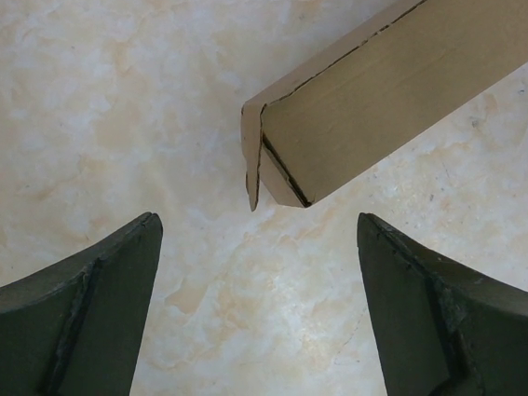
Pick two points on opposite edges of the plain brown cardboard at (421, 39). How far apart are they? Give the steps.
Real size ≈ 6.3 cm
Edge pixels: (396, 2), (464, 102)
Apparent size = sqrt((464 - 396)^2 + (102 - 2)^2) = 121 px
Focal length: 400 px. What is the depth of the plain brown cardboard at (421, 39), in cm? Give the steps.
Depth = focal length * real size / apparent size = 400 * 6.3 / 121 = 20.8 cm
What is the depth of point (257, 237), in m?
0.382
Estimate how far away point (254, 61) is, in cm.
39.9
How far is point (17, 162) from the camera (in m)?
0.388
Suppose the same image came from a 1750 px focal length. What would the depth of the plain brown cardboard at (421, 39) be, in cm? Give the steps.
Depth = focal length * real size / apparent size = 1750 * 6.3 / 121 = 91.1 cm
